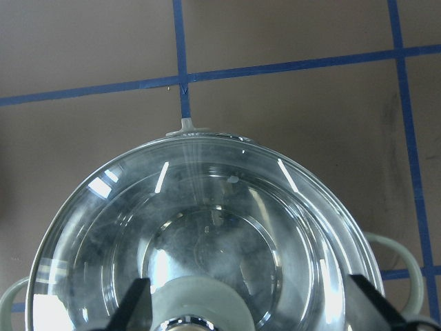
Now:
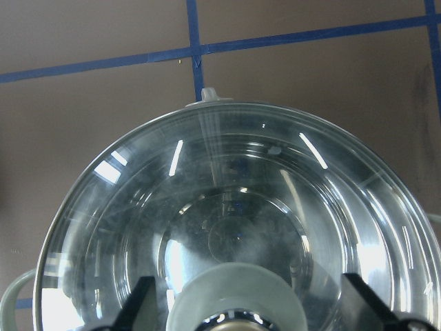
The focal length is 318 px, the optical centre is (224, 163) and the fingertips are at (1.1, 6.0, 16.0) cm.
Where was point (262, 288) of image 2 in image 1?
[214, 299]
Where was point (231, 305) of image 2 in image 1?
[189, 311]
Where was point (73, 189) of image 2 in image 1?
[67, 202]
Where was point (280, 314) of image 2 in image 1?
[231, 323]
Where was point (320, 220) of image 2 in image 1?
[289, 237]
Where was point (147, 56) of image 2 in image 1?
[139, 83]
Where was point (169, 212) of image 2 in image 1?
[154, 225]
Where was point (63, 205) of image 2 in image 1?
[56, 217]
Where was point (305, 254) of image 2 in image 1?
[276, 268]
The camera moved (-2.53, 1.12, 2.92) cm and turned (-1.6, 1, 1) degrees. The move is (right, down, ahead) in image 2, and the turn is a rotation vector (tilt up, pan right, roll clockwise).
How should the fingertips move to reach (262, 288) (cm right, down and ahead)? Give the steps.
Match in image 1: (214, 299)
Lens distortion: small
Without the rotation = (214, 299) rotated by (1.6, -1, -1) degrees = (211, 289)
Parallax in x = 211 - 262 = -51 px
Pixels from centre = 211 - 224 = -13 px
Depth = (focal length * move right - pixels from centre * move ahead) / parallax = (318 * (-2.53) - (-13) * 2.92) / (-51) = (-804.54 - (-37.96)) / (-51) = -766.58 / (-51) = 15.0 cm
Right of the camera = (x - centre x) * depth / focal length = (262 - 224) * 15.0 / 318 = 1.8 cm
Down from the camera = (y - centre y) * depth / focal length = (288 - 163) * 15.0 / 318 = 5.9 cm
Offset = (right, down, depth) - fingertips = (1.8, 5.9, 15.0) - (1.1, 6.0, 16.0) = (0.7, -0.1, -1.0) cm
Would closing now pinch that exact spot? yes
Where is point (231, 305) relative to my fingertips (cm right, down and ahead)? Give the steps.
Match in image 1: (189, 311)
Lens distortion: small
Without the rotation = (189, 311) rotated by (1.6, -1, -1) degrees = (186, 301)
Parallax in x = 186 - 231 = -45 px
Pixels from centre = 186 - 224 = -38 px
Depth = (focal length * move right - pixels from centre * move ahead) / parallax = (318 * (-2.53) - (-38) * 2.92) / (-45) = (-804.54 - (-110.96)) / (-45) = -693.58 / (-45) = 15.4 cm
Right of the camera = (x - centre x) * depth / focal length = (231 - 224) * 15.4 / 318 = 0.3 cm
Down from the camera = (y - centre y) * depth / focal length = (305 - 163) * 15.4 / 318 = 6.9 cm
Offset = (right, down, depth) - fingertips = (0.3, 6.9, 15.4) - (1.1, 6.0, 16.0) = (-0.8, 0.9, -0.6) cm
Would closing now pinch that exact spot? yes
